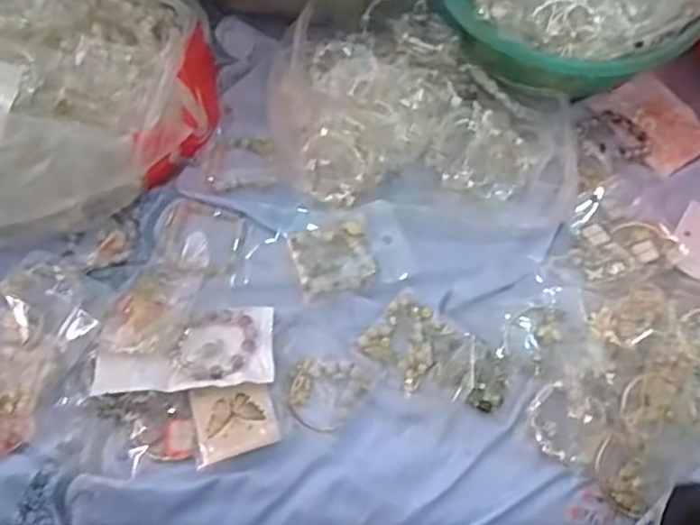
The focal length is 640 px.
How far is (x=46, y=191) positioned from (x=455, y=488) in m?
0.360

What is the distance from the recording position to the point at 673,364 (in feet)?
1.569

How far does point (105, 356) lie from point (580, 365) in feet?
1.128

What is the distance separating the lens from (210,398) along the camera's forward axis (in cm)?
45.0

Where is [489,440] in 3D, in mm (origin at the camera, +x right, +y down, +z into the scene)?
(100, 128, 460)

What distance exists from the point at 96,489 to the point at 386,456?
0.194 meters

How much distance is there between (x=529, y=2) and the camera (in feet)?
1.694

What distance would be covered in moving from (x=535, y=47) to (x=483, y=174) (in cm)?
11.2

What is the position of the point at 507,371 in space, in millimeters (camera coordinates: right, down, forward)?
(119, 82, 482)

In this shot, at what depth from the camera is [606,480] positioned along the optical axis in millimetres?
449

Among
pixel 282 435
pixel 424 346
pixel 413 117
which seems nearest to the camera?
pixel 282 435

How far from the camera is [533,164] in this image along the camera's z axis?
556 millimetres

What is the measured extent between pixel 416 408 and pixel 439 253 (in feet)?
0.422

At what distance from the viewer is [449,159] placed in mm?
549

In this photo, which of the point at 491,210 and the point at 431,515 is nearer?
the point at 431,515

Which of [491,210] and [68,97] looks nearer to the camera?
[68,97]

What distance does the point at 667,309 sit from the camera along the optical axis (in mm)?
492

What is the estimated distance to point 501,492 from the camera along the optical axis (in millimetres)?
445

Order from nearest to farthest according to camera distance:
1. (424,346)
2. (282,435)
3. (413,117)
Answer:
1. (282,435)
2. (424,346)
3. (413,117)

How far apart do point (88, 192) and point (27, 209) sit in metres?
0.046

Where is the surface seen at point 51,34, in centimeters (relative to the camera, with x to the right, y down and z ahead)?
(-24.3, -18.6, 52.1)

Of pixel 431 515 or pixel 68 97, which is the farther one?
pixel 68 97

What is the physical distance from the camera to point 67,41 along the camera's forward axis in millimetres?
518
